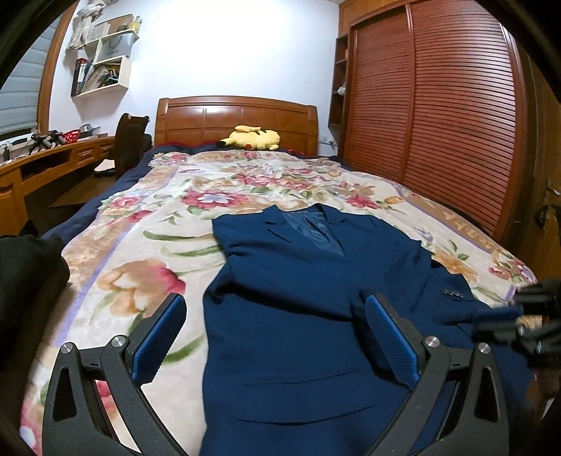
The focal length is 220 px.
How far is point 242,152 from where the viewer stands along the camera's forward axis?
138.7 cm

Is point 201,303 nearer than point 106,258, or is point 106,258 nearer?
point 201,303

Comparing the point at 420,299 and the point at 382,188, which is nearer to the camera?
the point at 420,299

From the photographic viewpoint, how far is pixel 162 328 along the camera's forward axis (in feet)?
0.260

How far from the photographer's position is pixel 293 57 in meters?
1.453

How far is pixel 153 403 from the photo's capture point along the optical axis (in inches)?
4.95

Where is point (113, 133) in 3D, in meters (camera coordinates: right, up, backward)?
(-1.405, 0.888, -1.332)

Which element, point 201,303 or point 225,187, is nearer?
point 201,303

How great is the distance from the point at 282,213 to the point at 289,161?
3.150 feet

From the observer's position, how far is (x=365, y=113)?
4.131ft

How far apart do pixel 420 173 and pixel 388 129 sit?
377mm

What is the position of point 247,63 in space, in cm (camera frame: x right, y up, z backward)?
(-23.2, 146.2, -140.0)

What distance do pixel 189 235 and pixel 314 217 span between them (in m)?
0.300

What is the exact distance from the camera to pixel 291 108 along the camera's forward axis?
64.06 inches

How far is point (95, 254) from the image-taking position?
0.306 metres

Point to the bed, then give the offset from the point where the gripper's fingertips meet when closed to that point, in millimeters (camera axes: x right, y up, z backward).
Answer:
(147, 225), offset (-285, 59, -296)

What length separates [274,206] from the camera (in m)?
0.541

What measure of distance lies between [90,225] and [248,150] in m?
1.235
